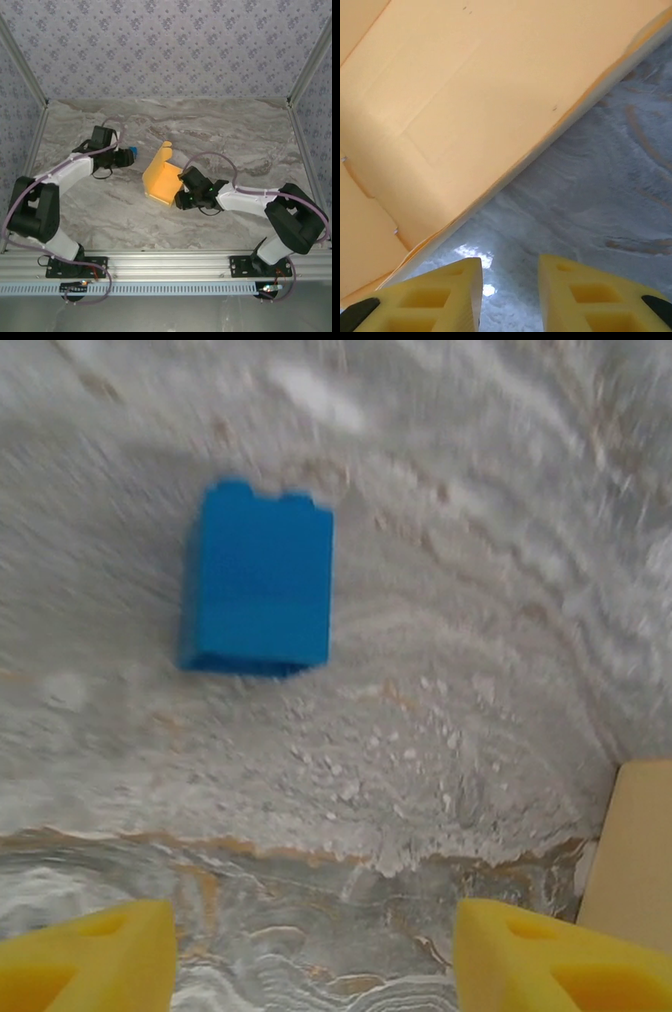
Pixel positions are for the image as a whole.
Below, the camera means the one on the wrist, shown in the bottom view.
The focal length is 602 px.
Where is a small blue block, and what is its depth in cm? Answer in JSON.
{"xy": [257, 577], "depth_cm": 13.8}
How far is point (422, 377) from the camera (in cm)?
19.5
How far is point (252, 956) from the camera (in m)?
0.164
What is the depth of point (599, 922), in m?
0.194
